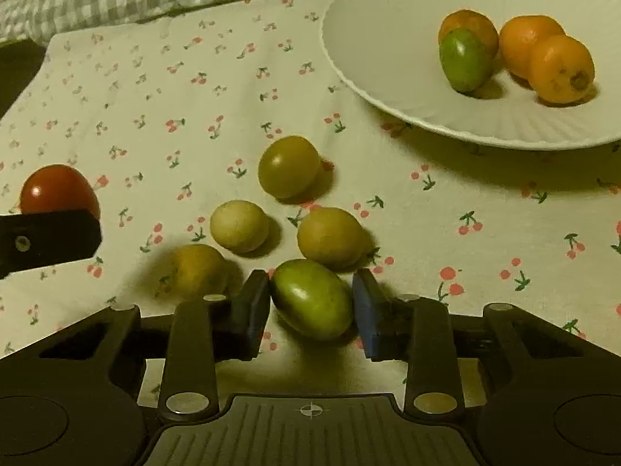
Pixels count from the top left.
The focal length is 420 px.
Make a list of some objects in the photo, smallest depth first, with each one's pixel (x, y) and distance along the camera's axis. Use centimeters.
- red cherry tomato: [53, 187]; 13.9 cm
- yellow-green round fruit: [200, 270]; 17.1 cm
- yellow-green round fruit: [333, 238]; 17.1 cm
- yellow-green round fruit: [239, 226]; 18.6 cm
- yellow-green round fruit: [290, 165]; 20.0 cm

